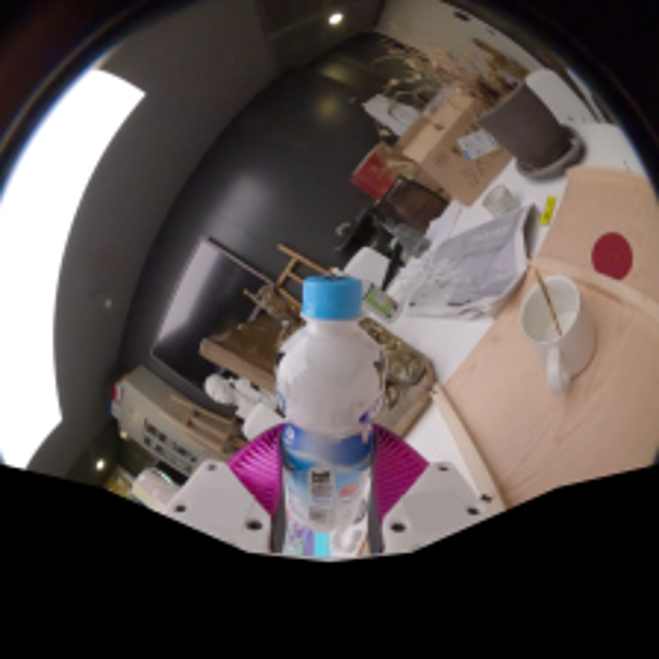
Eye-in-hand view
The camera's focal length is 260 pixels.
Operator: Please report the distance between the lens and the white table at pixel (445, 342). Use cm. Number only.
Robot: 45.9
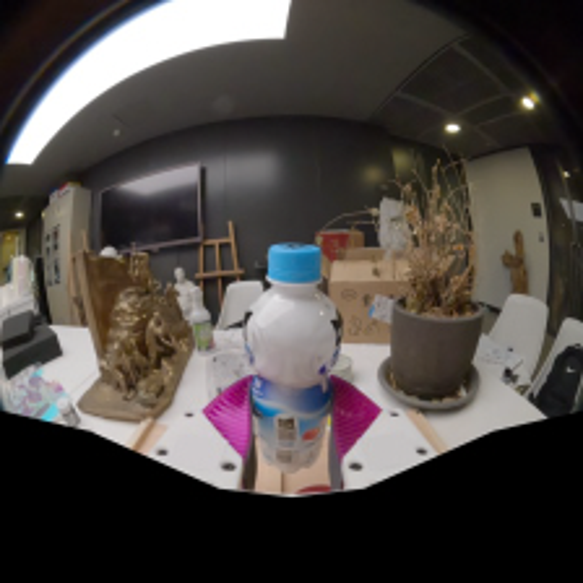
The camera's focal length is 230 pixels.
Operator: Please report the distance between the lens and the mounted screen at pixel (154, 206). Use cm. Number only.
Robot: 205.8
